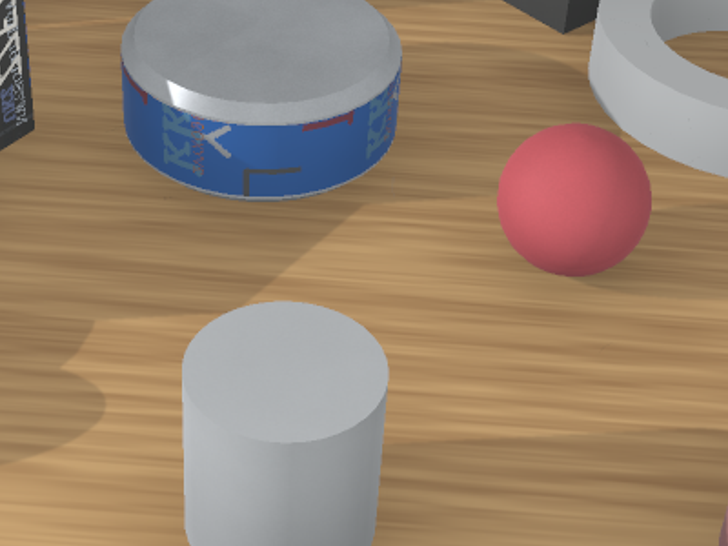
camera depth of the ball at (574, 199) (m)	0.426
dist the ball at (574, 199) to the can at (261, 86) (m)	0.098
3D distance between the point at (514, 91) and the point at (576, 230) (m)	0.112
